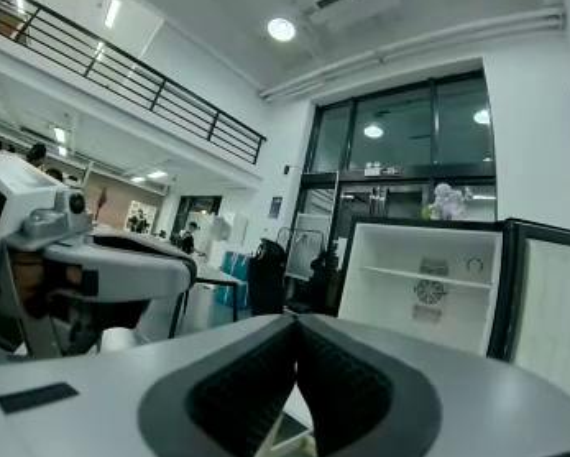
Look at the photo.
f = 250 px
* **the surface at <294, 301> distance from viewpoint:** 4.54 metres
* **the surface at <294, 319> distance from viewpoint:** 0.11 metres
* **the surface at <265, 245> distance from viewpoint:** 1.67 metres
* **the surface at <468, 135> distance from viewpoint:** 3.10 metres
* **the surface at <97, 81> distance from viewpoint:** 3.19 metres
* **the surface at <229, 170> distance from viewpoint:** 5.09 metres
